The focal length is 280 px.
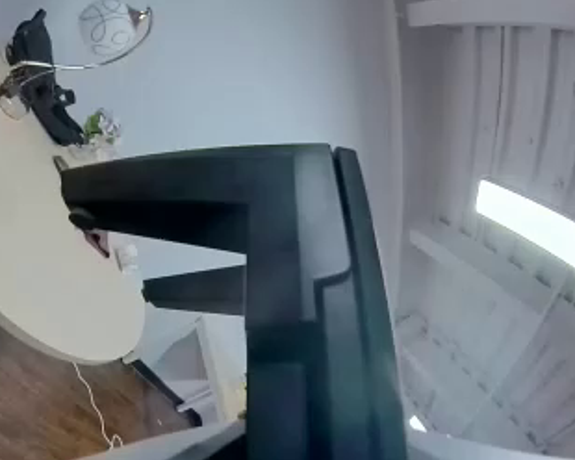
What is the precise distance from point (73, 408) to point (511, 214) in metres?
2.409

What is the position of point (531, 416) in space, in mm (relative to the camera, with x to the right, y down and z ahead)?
(2377, 1650, 1775)

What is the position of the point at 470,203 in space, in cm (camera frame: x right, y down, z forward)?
(146.6, -26.6, 207.3)

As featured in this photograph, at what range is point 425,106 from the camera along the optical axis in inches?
76.75

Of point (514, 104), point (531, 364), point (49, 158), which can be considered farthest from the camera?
point (531, 364)

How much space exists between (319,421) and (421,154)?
242.6 cm

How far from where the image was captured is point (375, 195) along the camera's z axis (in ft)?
7.476

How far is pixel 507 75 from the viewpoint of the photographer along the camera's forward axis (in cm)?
140.9

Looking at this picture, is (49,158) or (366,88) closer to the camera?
(49,158)

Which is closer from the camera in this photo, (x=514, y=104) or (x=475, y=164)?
(x=514, y=104)

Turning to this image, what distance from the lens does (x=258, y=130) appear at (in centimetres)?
170.0

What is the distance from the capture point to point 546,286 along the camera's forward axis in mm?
1545

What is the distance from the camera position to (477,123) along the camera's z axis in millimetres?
1762

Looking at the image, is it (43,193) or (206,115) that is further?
(206,115)

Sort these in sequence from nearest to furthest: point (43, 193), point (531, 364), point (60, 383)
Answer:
point (43, 193) → point (60, 383) → point (531, 364)

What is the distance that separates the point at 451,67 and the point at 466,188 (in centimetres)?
91.3

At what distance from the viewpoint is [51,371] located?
1.038 metres

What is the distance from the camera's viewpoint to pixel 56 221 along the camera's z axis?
23.14 inches

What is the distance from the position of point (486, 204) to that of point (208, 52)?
64.64 inches

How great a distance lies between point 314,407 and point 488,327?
2.945 m

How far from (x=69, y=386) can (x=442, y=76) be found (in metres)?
3.112

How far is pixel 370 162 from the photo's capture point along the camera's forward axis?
6.936ft

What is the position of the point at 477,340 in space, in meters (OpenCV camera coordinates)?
(1.947, 1.043, 2.366)
